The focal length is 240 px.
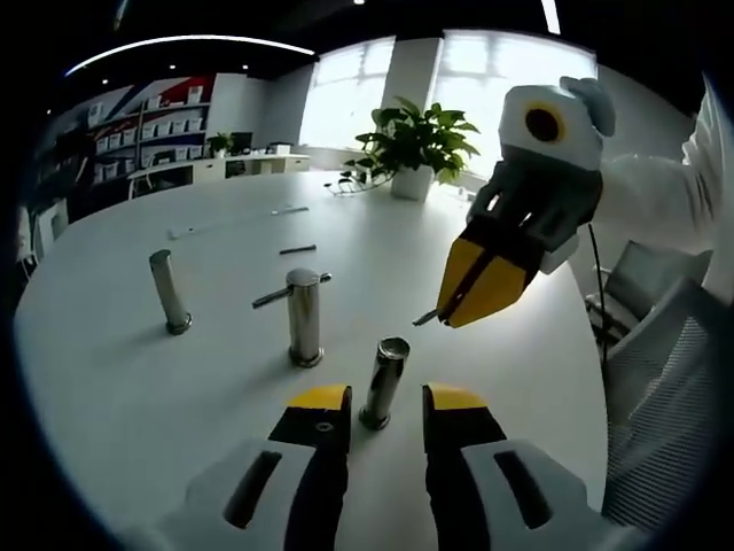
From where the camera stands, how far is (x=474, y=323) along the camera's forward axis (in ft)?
0.76

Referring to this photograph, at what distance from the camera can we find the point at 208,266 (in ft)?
0.75

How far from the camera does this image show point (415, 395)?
0.15 metres

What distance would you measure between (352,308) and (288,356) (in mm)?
80

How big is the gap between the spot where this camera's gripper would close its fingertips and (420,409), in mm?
39

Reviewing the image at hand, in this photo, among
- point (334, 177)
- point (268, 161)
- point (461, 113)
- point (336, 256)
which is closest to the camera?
point (336, 256)

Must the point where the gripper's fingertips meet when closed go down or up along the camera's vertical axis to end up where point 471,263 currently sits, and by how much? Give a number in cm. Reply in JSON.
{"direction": "up", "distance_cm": 6.8}

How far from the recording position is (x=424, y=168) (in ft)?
2.29

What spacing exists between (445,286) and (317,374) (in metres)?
0.10

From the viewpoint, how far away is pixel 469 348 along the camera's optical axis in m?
0.20

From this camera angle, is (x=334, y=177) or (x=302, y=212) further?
(x=334, y=177)

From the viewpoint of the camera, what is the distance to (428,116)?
2.189ft

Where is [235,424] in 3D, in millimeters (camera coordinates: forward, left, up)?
(101, 83, -82)

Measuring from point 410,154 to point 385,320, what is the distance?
0.62m

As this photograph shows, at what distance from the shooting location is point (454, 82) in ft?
6.27

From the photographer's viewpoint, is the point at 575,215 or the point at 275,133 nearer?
the point at 575,215

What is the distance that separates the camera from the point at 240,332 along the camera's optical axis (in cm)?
16.4

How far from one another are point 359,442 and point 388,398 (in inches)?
1.37

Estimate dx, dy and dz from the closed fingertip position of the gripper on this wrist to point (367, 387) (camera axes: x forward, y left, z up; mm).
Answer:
(33, 13, -12)

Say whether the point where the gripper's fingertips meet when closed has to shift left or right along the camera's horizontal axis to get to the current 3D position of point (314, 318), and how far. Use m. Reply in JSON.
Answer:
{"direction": "left", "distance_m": 0.043}

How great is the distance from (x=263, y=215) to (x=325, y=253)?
20.3 cm

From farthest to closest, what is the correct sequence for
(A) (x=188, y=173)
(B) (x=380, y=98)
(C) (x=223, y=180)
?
(B) (x=380, y=98) → (A) (x=188, y=173) → (C) (x=223, y=180)

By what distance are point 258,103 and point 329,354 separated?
6170mm

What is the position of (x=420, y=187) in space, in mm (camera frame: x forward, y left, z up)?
(749, -125, 301)

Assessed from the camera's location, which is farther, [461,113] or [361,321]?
[461,113]

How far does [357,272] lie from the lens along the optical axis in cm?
27.9

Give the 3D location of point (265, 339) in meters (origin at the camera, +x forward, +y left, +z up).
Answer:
(0.165, 0.088, -0.045)
